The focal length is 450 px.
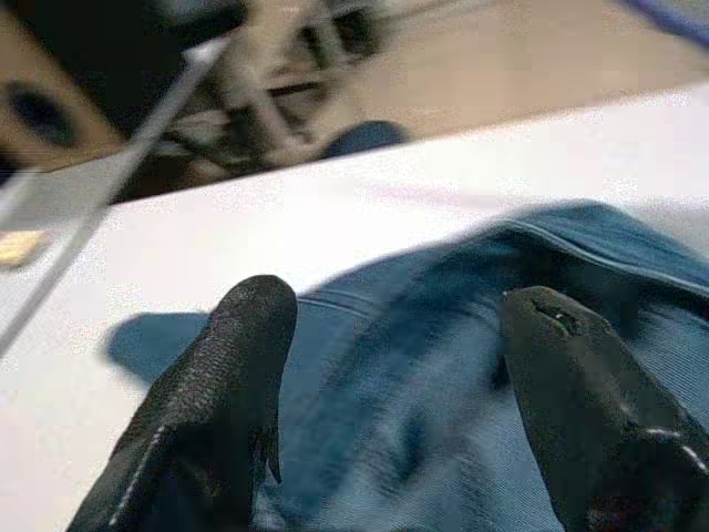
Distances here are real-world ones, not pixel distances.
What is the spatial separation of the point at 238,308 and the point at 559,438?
5.8cm

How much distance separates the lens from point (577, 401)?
0.221ft

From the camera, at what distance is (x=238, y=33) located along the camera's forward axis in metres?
0.897

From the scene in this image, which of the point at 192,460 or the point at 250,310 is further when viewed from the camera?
the point at 250,310

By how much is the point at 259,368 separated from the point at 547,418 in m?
0.049

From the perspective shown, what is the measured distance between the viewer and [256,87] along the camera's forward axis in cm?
93.4

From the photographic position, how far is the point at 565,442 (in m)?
0.070

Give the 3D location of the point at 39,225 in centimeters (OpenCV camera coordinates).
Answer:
(-43.8, -6.0, 62.1)

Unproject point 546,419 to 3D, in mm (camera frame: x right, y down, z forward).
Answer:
(32, 26, 77)

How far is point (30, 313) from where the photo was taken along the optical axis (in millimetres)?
489

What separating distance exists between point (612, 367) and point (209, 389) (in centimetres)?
5.8

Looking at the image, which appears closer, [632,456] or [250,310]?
[632,456]

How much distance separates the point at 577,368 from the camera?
0.223ft

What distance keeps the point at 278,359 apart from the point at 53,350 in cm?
44.2

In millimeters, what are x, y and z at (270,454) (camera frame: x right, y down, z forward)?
(-15, 32, 79)

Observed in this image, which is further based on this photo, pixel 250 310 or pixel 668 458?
pixel 250 310

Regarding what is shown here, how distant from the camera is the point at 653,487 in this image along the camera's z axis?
2.30 inches

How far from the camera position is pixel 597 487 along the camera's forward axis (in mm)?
63

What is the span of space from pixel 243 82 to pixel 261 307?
94.0 centimetres

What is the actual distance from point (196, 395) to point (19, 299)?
584 mm

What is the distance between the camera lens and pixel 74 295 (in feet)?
1.565
